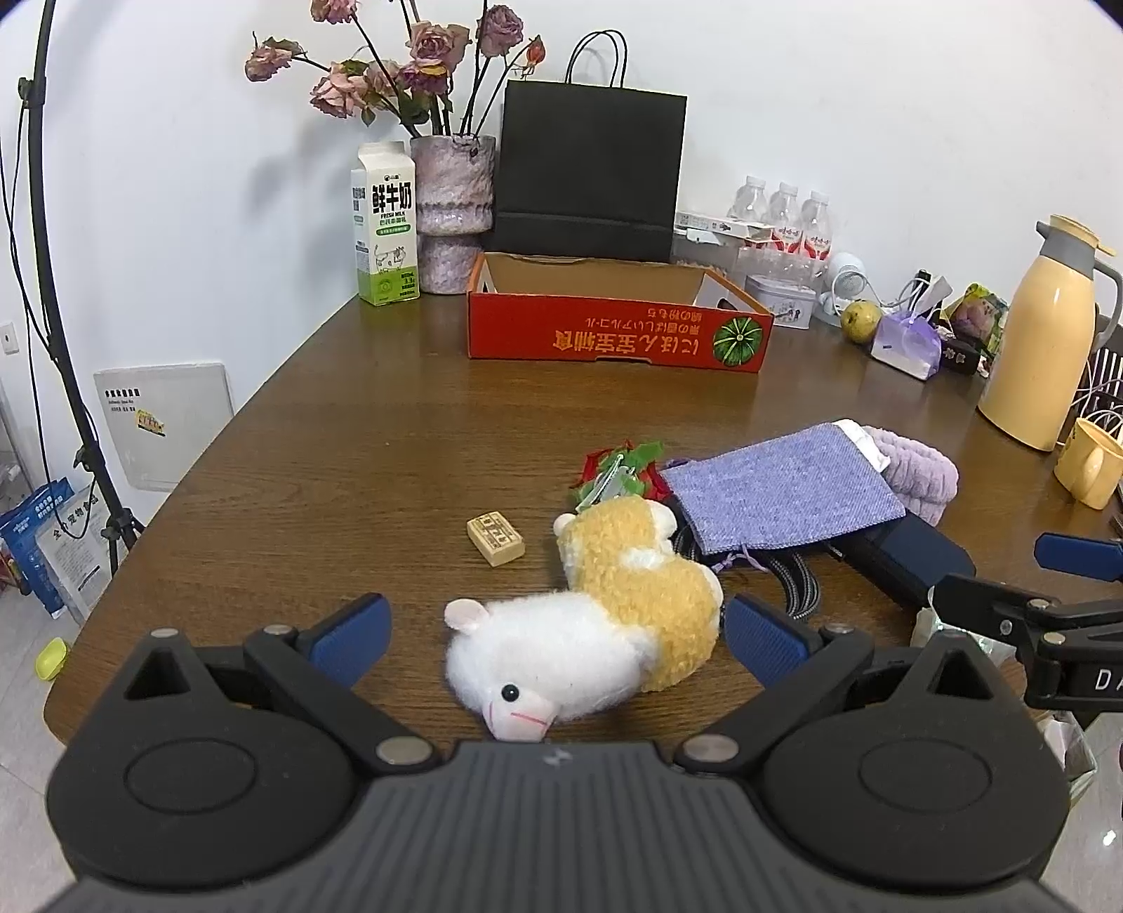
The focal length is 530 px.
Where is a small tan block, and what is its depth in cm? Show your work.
Position in the image: (495, 539)
Endpoints: (478, 551), (512, 526)
Size in pixels = √((512 − 478)² + (551 − 526)²) = 42 px
Real size ≈ 2.5 cm
Distance = focal length × real size / size in pixels = 530 × 2.5 / 42 = 31.5 cm
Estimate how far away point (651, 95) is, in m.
0.578
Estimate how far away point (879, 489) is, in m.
0.288
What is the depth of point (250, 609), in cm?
24.2
